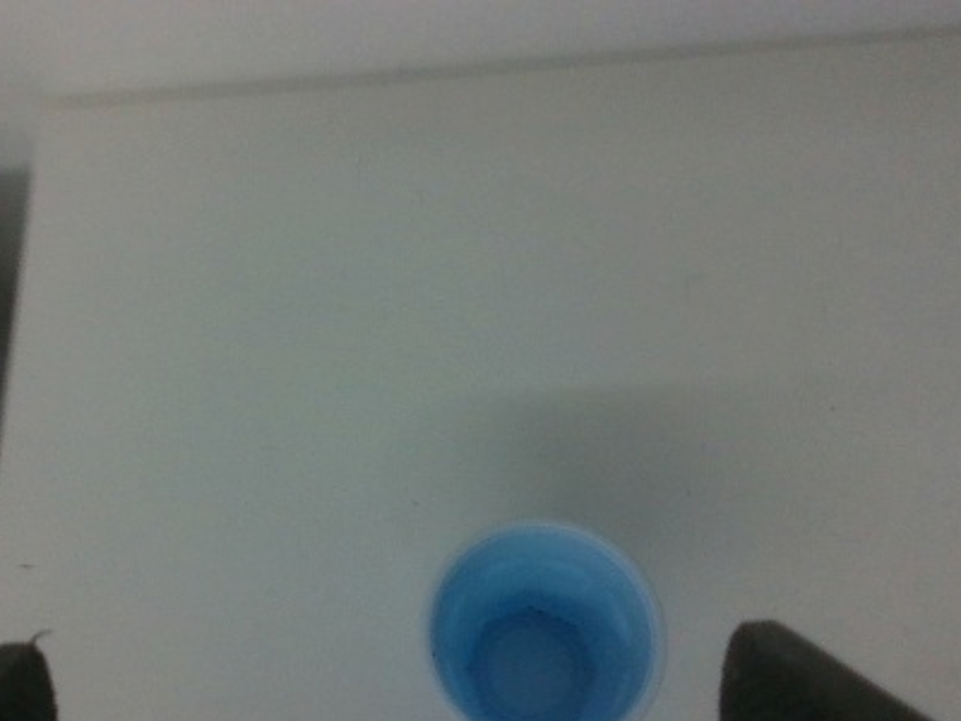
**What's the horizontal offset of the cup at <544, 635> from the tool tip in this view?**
65 mm right

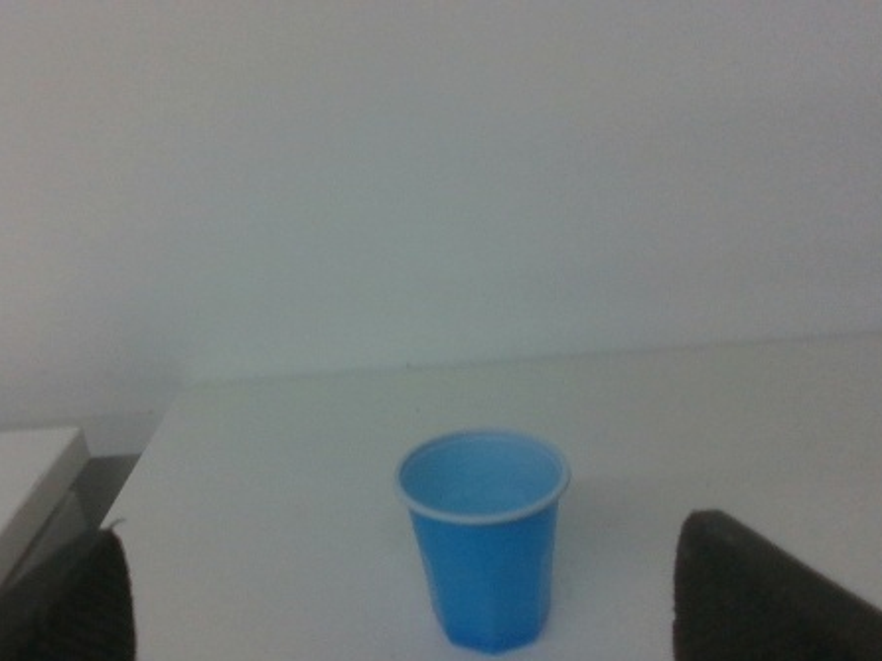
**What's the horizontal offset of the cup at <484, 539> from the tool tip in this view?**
37 mm right

